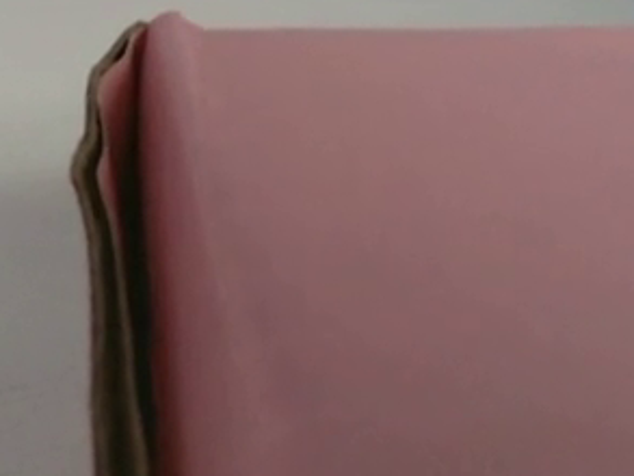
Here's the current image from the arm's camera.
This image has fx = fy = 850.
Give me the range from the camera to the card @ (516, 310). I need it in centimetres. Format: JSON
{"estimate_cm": 6.5}

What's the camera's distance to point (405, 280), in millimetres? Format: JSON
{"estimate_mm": 64}

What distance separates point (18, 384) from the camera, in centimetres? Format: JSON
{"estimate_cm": 25.3}

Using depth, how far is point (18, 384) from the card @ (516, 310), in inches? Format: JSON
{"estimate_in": 8.7}

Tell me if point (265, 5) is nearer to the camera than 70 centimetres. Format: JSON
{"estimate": true}

